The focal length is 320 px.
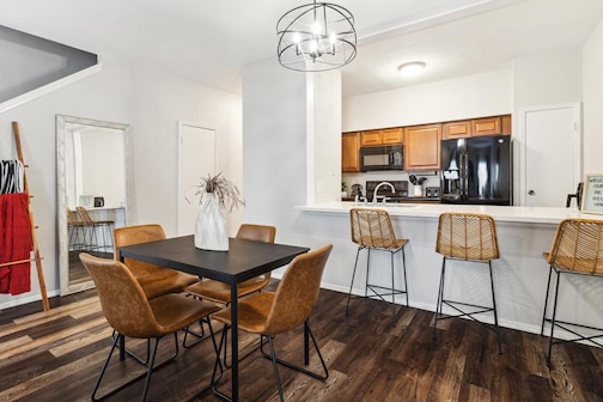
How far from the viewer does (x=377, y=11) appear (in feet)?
9.30

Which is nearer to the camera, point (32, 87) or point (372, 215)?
point (372, 215)

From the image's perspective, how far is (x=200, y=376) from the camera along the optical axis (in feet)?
6.84

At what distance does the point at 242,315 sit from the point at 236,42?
2881 millimetres

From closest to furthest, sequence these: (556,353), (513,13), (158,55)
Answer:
1. (556,353)
2. (513,13)
3. (158,55)

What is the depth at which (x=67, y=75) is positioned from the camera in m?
3.64

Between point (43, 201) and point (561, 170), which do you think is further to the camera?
point (561, 170)

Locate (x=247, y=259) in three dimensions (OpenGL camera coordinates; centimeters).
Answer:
(-33, -34, -195)

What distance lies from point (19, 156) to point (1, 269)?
105cm

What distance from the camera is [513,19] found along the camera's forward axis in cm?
311

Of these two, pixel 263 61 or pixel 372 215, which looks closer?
pixel 372 215

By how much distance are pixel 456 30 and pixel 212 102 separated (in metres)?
3.45

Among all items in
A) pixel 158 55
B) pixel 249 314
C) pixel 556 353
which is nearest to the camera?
pixel 249 314

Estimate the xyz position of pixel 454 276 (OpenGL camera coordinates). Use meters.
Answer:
(1.35, -0.66, -2.90)

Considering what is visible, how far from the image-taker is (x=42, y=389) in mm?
1944

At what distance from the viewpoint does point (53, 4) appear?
2648 mm

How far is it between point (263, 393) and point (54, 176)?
3.13 meters

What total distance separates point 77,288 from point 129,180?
52.0 inches

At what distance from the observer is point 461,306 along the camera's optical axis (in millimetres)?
2892

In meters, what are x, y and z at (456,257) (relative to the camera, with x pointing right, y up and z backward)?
(1.19, -0.43, -2.51)

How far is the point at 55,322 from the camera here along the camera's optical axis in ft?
9.31

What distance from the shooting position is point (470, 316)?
2861 millimetres

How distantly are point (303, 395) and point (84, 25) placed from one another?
12.1 ft
